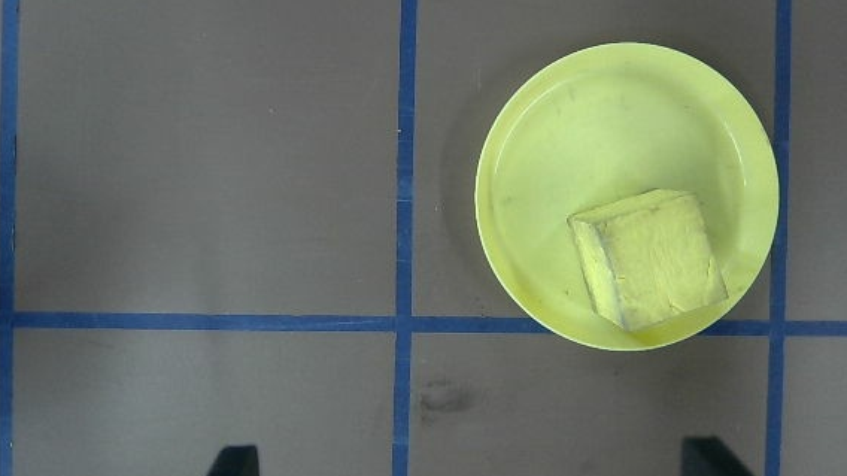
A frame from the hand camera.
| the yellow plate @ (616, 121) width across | 18.5 cm. |
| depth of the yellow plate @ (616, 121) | 42.7 cm. |
